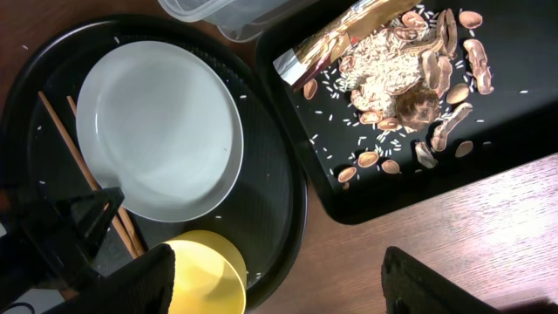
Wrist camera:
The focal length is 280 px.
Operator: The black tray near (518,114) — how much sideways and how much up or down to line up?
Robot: Right 21.1 cm; up 0.2 cm
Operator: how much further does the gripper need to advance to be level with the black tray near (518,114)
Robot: Approximately 16.9 cm
